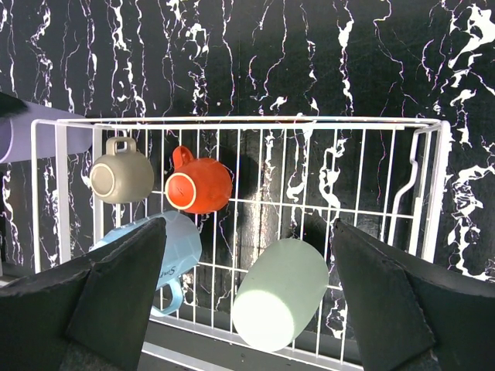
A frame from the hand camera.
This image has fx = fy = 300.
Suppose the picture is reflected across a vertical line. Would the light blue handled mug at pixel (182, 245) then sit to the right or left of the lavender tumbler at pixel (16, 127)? Left.
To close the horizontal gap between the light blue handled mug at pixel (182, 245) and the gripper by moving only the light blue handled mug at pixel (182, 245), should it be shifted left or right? Right.
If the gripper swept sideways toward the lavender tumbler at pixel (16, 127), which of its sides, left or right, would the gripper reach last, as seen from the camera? Left.
